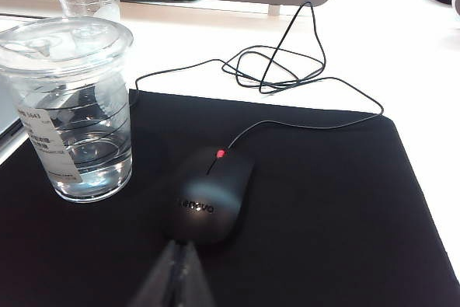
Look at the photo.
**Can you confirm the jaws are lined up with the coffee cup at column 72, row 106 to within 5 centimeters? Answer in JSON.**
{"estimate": false}

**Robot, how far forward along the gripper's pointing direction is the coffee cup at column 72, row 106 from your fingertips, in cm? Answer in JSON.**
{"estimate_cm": 13.7}

